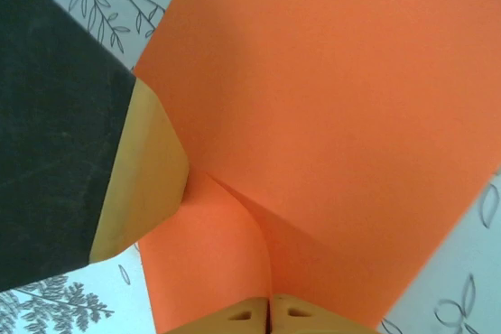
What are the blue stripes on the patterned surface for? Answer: The surface has no blue stripes; it is white with dark line drawings of leaves.
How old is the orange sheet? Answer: The photo can't show how old the orange sheet is.
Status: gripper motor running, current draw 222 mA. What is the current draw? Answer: The current draw is 222 mA.
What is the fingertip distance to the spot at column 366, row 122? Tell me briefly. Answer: About 56 millimetres straight-line.
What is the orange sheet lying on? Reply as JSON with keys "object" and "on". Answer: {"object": "orange sheet", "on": "white surface with leaf drawings"}
